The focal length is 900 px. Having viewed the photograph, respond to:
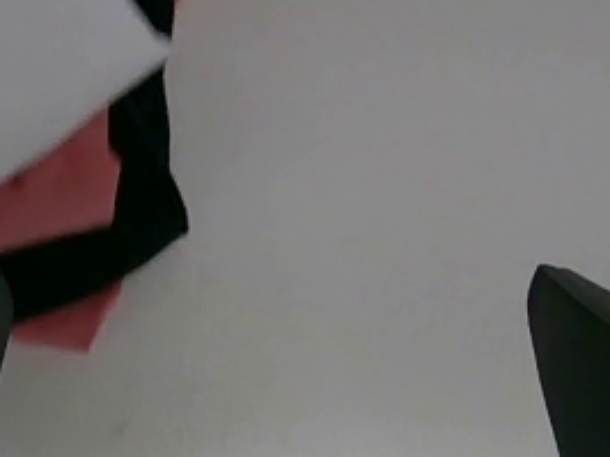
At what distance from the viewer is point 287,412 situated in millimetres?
420

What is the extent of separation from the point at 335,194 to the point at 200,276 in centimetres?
7.9

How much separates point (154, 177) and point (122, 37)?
0.099m

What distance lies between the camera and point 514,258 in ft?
1.506

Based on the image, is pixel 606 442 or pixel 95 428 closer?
pixel 606 442

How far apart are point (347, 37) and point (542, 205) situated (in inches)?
5.27

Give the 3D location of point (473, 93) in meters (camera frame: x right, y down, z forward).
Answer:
(0.089, -0.072, 0.479)

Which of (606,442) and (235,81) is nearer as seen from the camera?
(606,442)

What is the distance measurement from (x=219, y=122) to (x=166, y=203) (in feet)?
0.229

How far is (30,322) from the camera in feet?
1.294

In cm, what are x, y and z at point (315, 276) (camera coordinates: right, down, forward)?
(0.5, 2.3, 43.8)

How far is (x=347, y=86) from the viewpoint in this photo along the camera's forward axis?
46.7 cm

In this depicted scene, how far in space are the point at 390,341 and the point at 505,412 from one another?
64 millimetres

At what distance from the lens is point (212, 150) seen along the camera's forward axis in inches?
17.52

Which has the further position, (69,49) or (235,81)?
(235,81)

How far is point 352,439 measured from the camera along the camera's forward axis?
0.423 meters

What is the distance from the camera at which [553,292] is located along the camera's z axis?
0.143 m

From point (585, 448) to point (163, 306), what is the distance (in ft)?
1.025

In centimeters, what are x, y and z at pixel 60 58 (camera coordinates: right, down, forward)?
(-7.9, -5.5, 28.8)

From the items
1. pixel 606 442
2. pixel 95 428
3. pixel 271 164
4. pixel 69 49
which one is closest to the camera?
pixel 606 442

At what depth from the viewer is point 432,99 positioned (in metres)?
0.474

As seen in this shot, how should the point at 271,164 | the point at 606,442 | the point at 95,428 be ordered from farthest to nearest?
the point at 271,164 → the point at 95,428 → the point at 606,442

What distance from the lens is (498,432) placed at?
43.5cm
